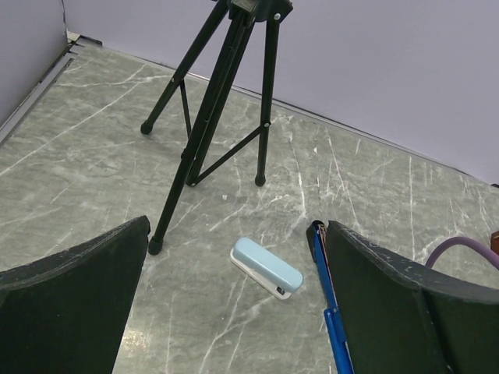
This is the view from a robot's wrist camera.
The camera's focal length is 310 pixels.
Distance (the tripod located at (215, 95), the stapler located at (279, 278)) (cm) ... 24.9
the stapler located at (279, 278) estimated length (cm) ... 10.2
depth of the tripod (cm) ... 29.1
